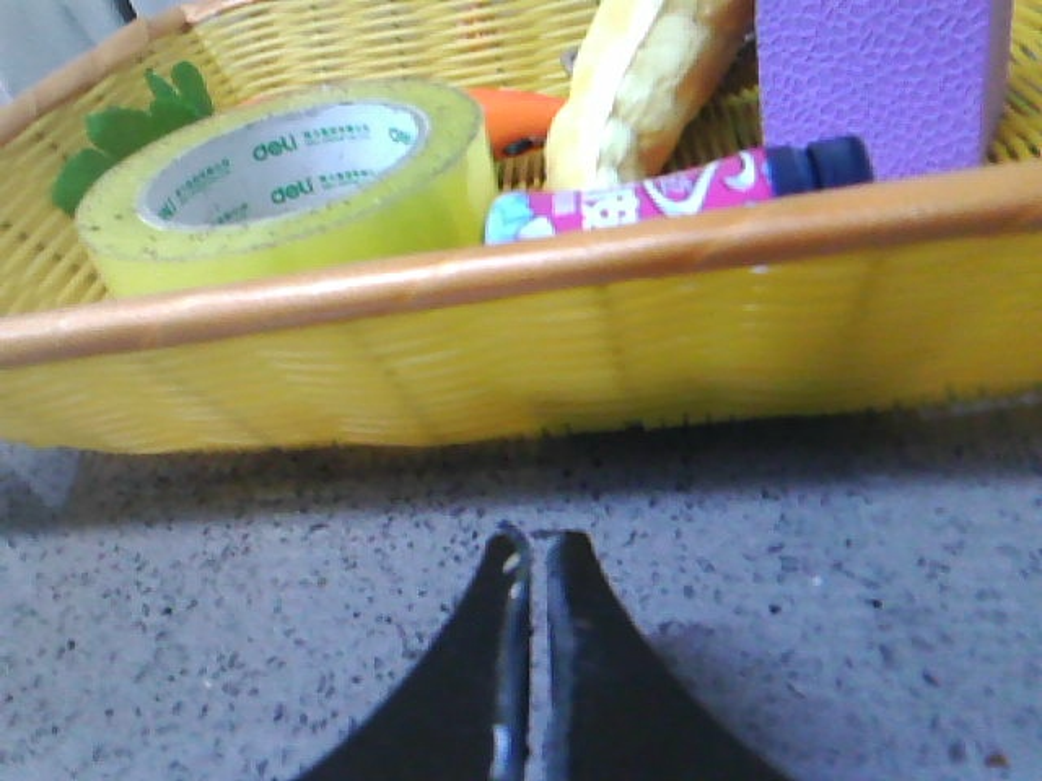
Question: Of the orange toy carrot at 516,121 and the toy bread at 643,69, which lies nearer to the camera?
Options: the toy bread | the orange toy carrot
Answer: the toy bread

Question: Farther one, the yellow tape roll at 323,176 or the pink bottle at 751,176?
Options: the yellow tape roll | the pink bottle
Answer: the yellow tape roll

